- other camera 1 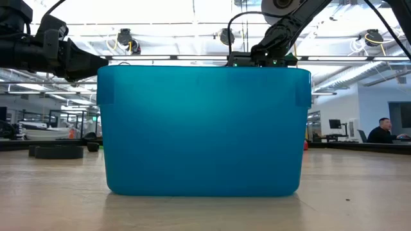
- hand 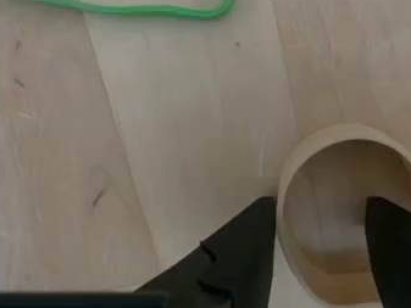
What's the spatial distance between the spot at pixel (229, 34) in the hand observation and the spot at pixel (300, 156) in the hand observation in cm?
Roughly 3.6 cm.
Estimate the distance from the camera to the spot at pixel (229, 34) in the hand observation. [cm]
Roughly 10.2 cm.
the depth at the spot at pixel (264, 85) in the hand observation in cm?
Roughly 10.3 cm.
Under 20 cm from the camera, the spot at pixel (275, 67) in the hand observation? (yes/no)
Yes.
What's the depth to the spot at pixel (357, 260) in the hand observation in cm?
Roughly 11.0 cm.
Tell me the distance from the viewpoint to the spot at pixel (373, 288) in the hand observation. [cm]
Roughly 10.6 cm.
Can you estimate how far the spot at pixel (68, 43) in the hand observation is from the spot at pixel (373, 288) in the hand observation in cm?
Roughly 10.6 cm.
